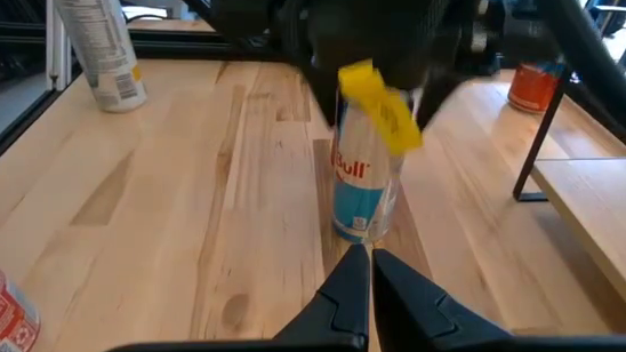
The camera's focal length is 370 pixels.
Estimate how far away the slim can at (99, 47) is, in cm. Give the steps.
Real span: about 5.7 cm
Opposite edges: (76, 55), (129, 39)
Span in the image = sqrt((129 - 76)^2 + (55 - 39)^2) = 55 px
Distance = focal length * real span / span in the image = 370 * 5.7 / 55 = 38.3 cm
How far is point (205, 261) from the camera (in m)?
0.297
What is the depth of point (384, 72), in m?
0.165
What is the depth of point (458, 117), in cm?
50.2
